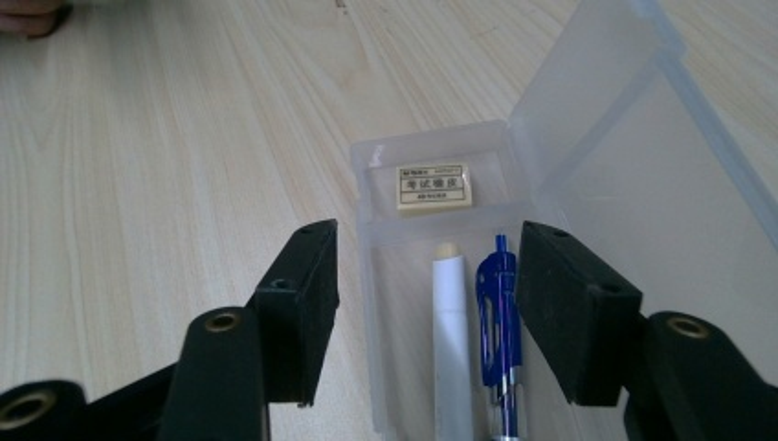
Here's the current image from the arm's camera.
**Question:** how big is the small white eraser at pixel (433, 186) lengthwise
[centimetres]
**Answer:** 3.2 centimetres

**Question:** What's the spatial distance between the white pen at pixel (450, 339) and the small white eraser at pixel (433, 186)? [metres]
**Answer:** 0.065 metres

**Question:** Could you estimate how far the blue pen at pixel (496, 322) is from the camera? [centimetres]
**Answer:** 14.8 centimetres

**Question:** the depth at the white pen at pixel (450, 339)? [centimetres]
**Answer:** 14.6 centimetres

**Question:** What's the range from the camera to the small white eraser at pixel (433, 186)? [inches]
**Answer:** 6.8 inches

